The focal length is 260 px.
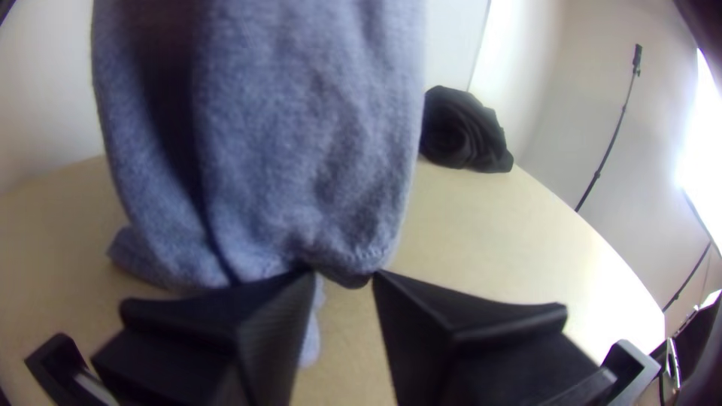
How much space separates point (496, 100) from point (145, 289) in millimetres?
1245

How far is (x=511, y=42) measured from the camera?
2.444ft

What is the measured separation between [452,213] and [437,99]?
22.3 cm

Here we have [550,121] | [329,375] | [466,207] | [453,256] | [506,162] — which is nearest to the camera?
[329,375]

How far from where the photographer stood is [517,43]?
0.763 meters

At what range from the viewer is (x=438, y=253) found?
8.71 inches

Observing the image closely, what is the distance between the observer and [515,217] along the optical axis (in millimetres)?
291

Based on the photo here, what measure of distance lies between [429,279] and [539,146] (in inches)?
63.99

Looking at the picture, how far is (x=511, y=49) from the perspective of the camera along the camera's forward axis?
76.6 centimetres

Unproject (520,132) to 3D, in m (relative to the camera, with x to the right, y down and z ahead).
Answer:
(1.033, -0.438, 1.211)

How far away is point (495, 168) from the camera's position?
0.371 metres

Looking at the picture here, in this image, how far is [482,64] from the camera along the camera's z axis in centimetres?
74.8

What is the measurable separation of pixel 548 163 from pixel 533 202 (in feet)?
4.359

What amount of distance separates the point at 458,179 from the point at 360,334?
27.1 cm

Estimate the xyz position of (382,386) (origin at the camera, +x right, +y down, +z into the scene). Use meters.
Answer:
(0.023, 0.106, 0.127)

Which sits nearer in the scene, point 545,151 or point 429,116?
point 429,116

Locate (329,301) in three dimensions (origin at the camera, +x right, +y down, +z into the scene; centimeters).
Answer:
(-0.9, 6.5, 17.0)

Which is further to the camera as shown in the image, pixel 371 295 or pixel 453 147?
pixel 453 147

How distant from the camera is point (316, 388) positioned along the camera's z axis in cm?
12.1

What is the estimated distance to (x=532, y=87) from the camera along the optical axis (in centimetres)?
101.4

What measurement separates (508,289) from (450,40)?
0.748 metres

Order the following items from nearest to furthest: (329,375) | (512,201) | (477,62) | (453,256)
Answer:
(329,375) < (453,256) < (512,201) < (477,62)

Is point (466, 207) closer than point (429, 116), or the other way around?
point (466, 207)
